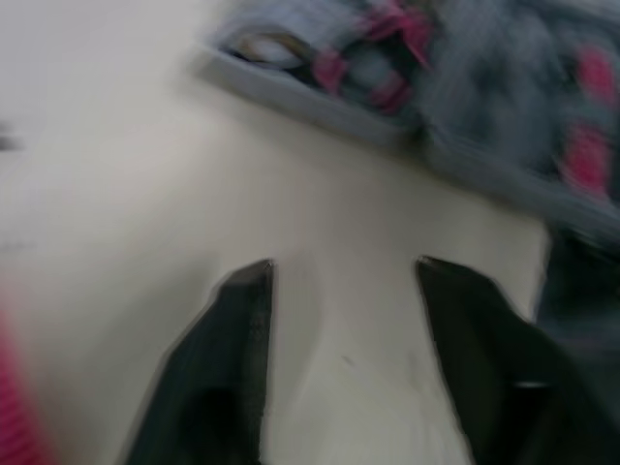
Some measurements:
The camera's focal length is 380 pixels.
What's the camera's distance to the point at (320, 355), in millimeters? No need to be exact.
about 141 mm
What is the distance between the camera and the point at (440, 298), in millimeters? No need to be exact.
about 88 mm
If I drew a straight line from the point at (6, 398) to the point at (266, 142), how long would it be, in millimeters? No need to be exact.
about 148 mm
Which is nearer to the camera, would you say: the point at (6, 398) or the point at (510, 131)?
the point at (6, 398)
In the actual world, the point at (440, 298) is how far from the point at (510, 131), in millimeters? No need to be exact.
about 141 mm
So how far away from us is the point at (266, 142) in this picture, in millimeters? No need to be exact.
about 200 mm
